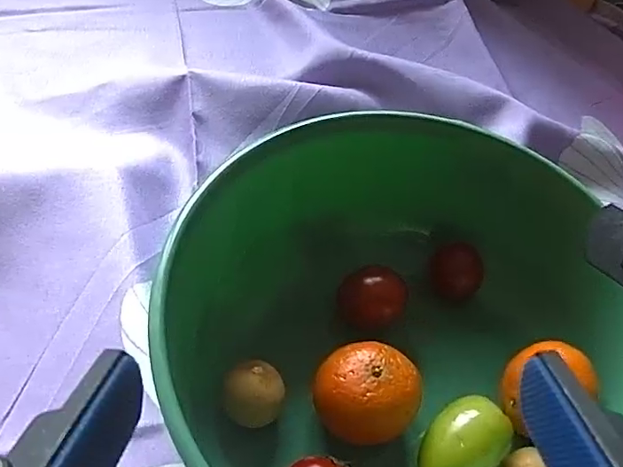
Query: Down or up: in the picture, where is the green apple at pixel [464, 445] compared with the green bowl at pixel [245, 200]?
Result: down
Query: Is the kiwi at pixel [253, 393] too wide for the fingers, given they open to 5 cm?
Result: no
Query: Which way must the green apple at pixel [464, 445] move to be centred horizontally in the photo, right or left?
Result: left
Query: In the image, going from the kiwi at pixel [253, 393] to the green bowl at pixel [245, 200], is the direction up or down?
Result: up
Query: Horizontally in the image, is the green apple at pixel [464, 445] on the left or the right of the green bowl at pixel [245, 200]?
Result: right
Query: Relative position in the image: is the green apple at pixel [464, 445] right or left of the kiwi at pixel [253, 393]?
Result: right
